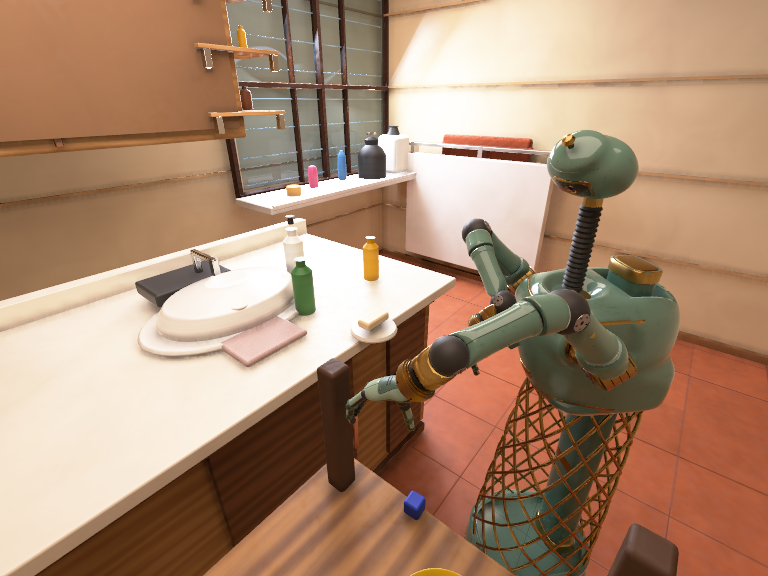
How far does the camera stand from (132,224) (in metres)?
2.276

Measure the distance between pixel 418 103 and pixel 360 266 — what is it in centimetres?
234.2

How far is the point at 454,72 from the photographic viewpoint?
3.089 meters

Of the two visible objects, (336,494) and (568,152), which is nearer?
(568,152)

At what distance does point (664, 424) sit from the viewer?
6.565 feet

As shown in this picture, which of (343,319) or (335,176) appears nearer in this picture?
(343,319)

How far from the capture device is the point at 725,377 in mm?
2335

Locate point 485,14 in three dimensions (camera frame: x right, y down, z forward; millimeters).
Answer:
(751, -2023, 2798)

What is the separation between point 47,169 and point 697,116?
3625 mm

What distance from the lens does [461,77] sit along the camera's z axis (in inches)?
120.77

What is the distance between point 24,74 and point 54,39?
152 mm

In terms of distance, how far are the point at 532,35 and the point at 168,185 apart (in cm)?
266.3

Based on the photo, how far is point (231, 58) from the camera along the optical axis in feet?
5.634

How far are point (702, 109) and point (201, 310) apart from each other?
2.906 metres

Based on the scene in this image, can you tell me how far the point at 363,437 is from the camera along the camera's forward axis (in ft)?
5.064

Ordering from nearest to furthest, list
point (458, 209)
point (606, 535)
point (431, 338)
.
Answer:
point (606, 535) → point (431, 338) → point (458, 209)

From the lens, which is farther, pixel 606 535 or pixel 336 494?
pixel 606 535

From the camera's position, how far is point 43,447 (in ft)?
2.663

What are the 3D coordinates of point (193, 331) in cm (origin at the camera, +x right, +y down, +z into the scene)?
(-56.3, 12.8, 111.7)

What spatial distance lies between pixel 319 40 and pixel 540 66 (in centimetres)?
161.5

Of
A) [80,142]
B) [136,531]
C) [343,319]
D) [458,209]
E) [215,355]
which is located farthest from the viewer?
[458,209]

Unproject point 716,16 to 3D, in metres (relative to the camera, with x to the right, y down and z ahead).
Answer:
(1.830, -1.494, 2.081)

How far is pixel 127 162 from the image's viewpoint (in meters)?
2.169
